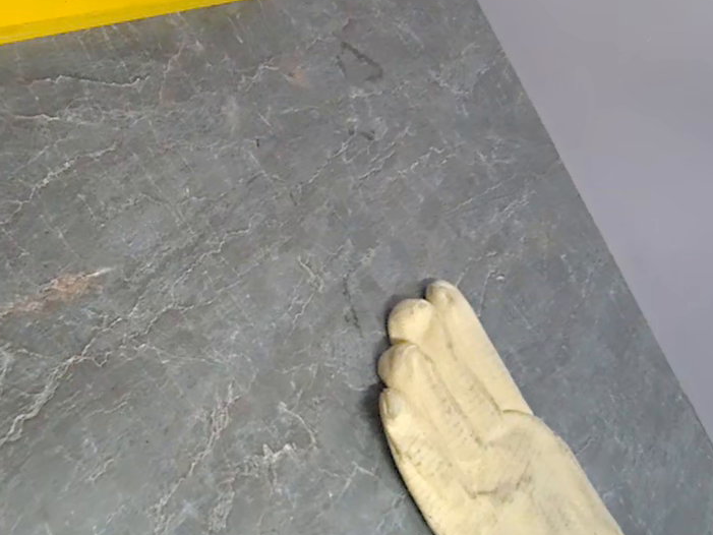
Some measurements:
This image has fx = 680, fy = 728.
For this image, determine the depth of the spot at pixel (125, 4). approx. 36.7 cm
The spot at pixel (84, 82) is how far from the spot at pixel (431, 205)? approx. 26.9 cm
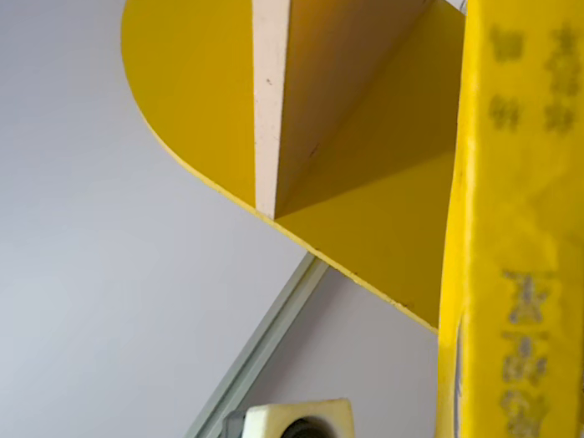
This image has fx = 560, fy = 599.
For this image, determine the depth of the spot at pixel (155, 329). approx. 70.0 cm
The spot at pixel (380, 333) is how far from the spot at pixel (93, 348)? approx. 29.4 cm
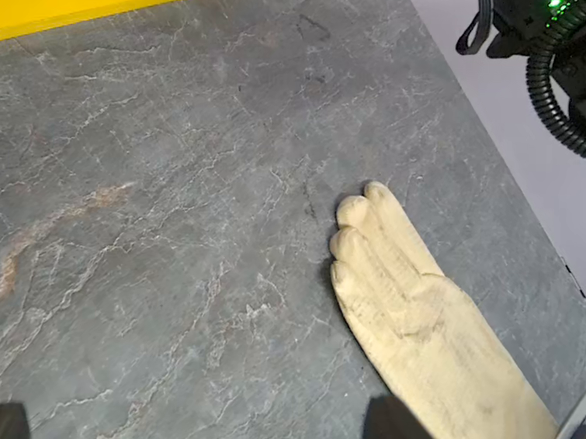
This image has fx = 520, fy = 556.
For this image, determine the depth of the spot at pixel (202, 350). approx. 33.7 cm
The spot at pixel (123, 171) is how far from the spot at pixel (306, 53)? approx. 25.3 cm
